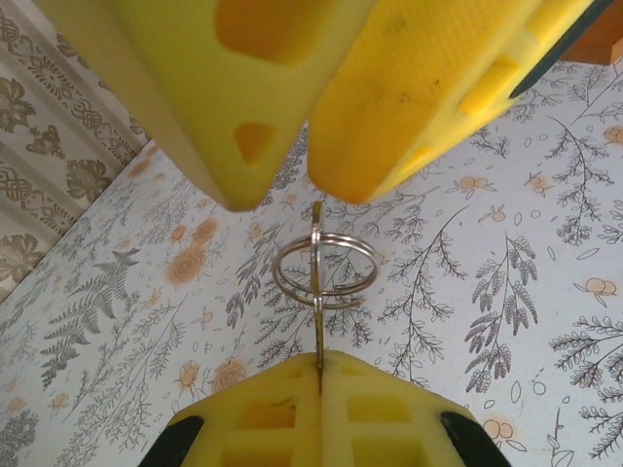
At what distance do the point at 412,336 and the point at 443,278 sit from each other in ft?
0.148

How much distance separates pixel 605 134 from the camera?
0.892 ft

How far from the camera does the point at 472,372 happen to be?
0.685 feet

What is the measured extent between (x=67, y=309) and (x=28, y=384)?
0.079m

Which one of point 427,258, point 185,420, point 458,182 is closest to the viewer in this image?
point 185,420

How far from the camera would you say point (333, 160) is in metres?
0.070

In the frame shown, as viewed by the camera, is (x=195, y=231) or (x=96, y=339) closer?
(x=96, y=339)

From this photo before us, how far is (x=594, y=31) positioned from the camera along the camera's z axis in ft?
1.066

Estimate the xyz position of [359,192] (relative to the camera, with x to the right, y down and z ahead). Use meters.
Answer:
(0.008, -0.008, 0.070)

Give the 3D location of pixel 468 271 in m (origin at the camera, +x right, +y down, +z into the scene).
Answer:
(0.101, 0.025, 0.248)

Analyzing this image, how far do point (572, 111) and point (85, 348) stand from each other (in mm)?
471

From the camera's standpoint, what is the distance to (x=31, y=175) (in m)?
0.496

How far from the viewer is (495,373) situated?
0.669 ft

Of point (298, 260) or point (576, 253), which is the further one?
point (298, 260)

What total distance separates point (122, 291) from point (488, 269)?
0.342m

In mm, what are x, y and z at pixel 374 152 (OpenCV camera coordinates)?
(10, -14, 64)

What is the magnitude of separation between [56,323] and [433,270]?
1.263ft

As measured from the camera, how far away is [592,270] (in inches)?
8.54

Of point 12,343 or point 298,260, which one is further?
point 12,343

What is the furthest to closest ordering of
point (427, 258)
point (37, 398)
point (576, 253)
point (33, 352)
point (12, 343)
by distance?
point (12, 343), point (33, 352), point (37, 398), point (427, 258), point (576, 253)

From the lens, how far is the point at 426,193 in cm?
30.6

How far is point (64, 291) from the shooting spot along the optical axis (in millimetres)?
430

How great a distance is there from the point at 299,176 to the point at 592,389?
28.9 centimetres
